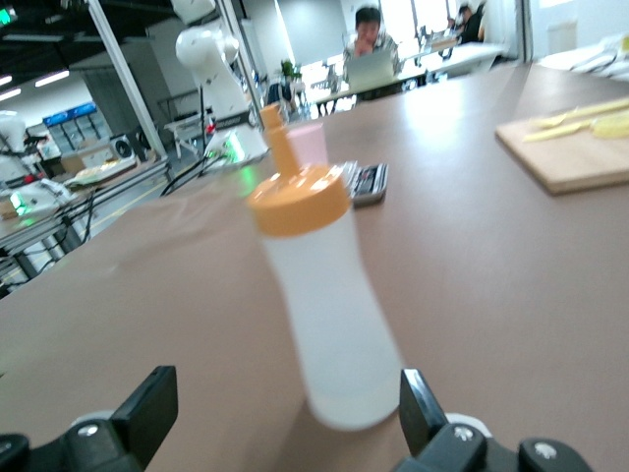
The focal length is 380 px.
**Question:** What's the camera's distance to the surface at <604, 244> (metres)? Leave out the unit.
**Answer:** 0.341

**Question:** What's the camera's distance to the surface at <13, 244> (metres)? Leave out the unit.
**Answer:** 1.292

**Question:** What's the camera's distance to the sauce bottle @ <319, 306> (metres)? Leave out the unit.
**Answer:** 0.205

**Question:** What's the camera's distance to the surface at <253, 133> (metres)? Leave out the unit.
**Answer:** 1.193

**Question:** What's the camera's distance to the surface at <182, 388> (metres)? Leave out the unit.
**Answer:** 0.320

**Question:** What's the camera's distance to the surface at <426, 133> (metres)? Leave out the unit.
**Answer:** 0.908

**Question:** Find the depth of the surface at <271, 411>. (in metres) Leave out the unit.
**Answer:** 0.272

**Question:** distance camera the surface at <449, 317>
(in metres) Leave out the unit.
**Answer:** 0.311

